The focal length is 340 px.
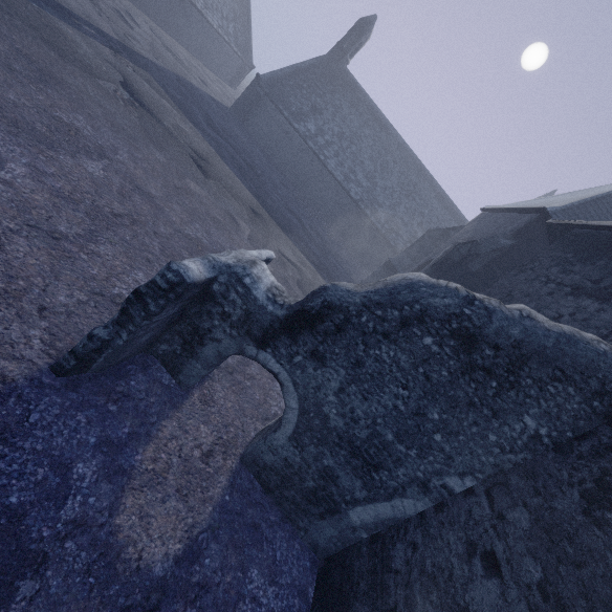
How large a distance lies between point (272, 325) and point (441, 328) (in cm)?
202

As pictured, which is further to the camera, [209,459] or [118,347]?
[209,459]

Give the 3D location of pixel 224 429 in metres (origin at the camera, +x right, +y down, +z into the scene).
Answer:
(-1.22, 1.85, 5.00)

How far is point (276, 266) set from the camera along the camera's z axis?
11.4 m

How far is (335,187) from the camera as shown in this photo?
26201 mm

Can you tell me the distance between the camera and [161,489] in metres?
3.72

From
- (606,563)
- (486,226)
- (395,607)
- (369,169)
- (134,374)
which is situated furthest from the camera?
(369,169)

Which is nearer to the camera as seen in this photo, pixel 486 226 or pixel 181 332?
pixel 181 332

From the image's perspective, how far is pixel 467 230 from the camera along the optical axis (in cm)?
1638

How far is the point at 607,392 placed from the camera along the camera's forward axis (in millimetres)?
3489

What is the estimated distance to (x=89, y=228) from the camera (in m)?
5.51

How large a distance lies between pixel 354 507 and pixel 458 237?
1506 centimetres

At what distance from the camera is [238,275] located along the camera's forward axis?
424 cm

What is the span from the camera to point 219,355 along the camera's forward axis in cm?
460

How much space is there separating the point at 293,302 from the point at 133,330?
1979 mm

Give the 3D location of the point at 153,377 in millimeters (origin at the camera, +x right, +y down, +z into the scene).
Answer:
(-2104, 993, 4599)

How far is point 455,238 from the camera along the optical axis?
661 inches

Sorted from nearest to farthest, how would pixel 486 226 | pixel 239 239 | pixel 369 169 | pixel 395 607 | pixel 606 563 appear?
pixel 606 563
pixel 395 607
pixel 239 239
pixel 486 226
pixel 369 169

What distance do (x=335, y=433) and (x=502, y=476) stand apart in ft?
6.47

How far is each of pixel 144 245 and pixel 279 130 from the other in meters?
23.3

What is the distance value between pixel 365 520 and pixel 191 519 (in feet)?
7.50

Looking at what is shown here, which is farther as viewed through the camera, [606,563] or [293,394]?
[293,394]

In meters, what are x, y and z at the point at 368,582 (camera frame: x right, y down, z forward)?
(0.74, 3.28, 3.94)
